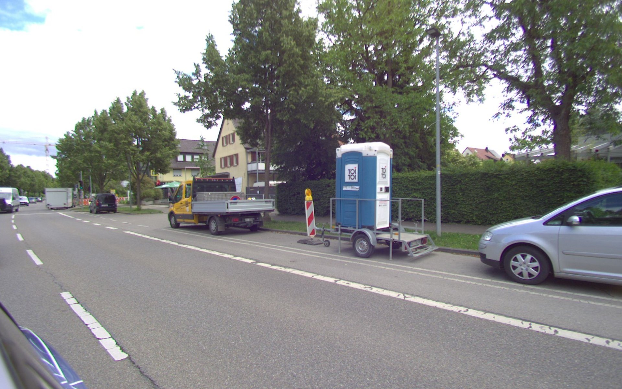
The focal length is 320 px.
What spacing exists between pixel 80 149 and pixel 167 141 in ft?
52.9

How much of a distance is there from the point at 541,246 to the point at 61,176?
227ft

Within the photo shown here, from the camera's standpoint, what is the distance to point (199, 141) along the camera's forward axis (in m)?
57.0

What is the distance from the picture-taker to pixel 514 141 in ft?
85.3

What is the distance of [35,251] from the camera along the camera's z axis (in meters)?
9.36

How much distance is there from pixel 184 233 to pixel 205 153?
55184 mm

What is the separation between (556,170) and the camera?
10619mm

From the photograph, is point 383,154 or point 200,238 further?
point 200,238

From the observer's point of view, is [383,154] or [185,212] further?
[185,212]

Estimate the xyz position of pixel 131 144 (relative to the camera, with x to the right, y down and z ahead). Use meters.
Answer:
(-14.32, -3.91, 26.46)

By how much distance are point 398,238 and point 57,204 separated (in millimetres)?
47171

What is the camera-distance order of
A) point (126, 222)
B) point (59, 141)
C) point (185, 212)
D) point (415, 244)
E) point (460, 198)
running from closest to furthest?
point (415, 244) < point (460, 198) < point (185, 212) < point (126, 222) < point (59, 141)

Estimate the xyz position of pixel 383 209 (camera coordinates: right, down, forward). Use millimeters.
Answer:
(1947, 383, 8105)

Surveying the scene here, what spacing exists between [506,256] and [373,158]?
11.4 ft

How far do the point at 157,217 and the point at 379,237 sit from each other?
22295 millimetres

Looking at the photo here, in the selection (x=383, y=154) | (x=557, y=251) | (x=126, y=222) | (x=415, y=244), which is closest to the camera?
(x=557, y=251)

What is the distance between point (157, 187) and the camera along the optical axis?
47.1 meters

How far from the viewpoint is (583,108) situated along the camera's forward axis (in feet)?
47.7

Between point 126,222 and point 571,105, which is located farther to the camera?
point 126,222

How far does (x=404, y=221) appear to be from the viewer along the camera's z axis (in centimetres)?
727

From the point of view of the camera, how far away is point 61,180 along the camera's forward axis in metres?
57.1

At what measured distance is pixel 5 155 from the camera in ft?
260

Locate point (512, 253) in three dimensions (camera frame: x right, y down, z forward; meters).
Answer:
(3.49, 0.99, 5.48)
